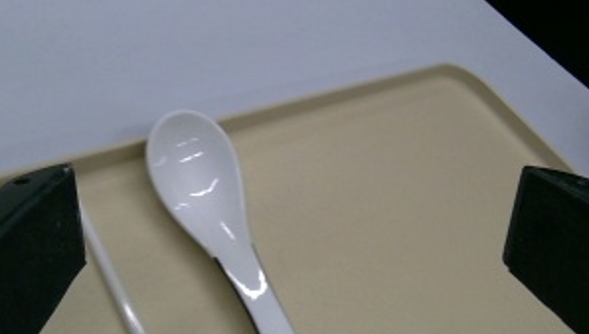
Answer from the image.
Point to the spoon, then give the depth in metres. Write 'NOT_FOUND' for anything that's not in the picture.

x=216, y=210, 0.18m

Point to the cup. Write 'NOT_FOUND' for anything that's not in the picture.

NOT_FOUND

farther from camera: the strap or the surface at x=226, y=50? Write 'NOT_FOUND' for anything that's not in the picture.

NOT_FOUND

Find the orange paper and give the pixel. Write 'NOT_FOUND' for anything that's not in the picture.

NOT_FOUND

Please estimate how far the surface at x=200, y=28 lies from the surface at x=60, y=176. Answer in metres. Round it.

0.21m

What's the spatial distance between the surface at x=463, y=285 and the surface at x=242, y=89? Answer in metres. Round it.

0.16m

